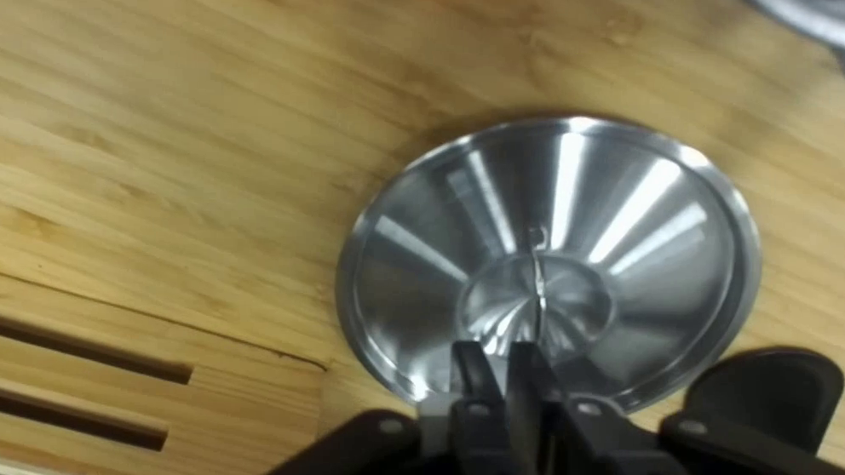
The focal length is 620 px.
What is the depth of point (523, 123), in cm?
15.6
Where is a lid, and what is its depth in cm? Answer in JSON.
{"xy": [583, 214], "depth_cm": 16.9}
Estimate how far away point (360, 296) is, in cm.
19.8
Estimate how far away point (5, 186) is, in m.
0.19
